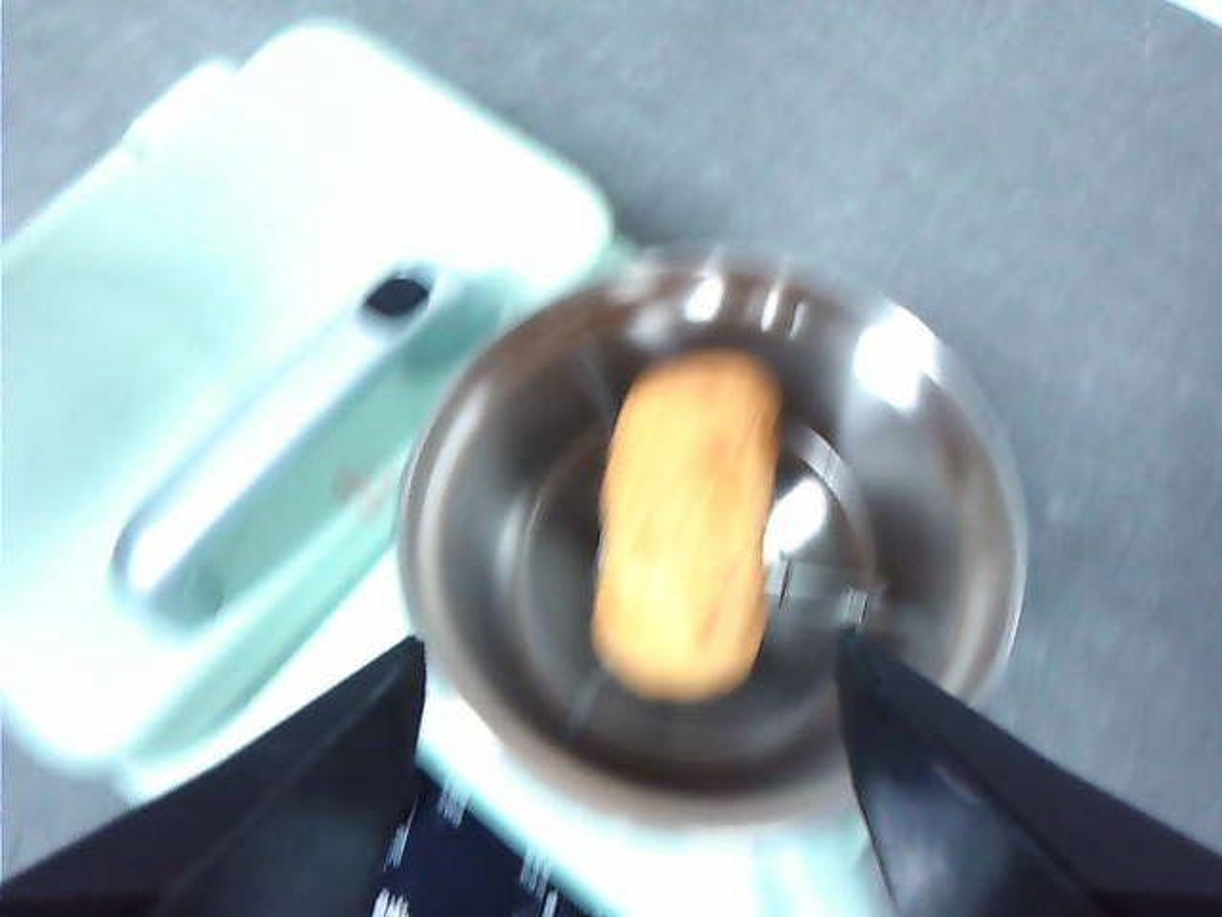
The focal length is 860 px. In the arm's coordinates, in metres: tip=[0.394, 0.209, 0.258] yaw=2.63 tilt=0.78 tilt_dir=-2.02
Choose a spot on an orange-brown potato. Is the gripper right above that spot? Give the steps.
Orange-brown potato: at (676, 631)
Where the gripper would land: (650, 738)
Error right in the picture: about 0.008 m
Error up in the picture: about 0.025 m
Picture right, in the arm's axes = (cos(yaw), sin(yaw)) = (cos(2.63), sin(2.63)) = (-0.872, 0.490)
Picture up, in the arm's axes = (-sin(yaw), cos(yaw)) = (-0.490, -0.872)
Move = error right * picture right + error up * picture up = 0.008 * (-0.872, 0.490) + 0.025 * (-0.490, -0.872) = (-0.019, -0.018) m
Target = tip + move = (0.394, 0.209) + (-0.019, -0.018) = (0.375, 0.191) m
Length of the move = sqrt((-0.019)^2 + (-0.018)^2) = 0.026 m
Lined up (within 0.02 m)? 0.026 >= 0.02, so no
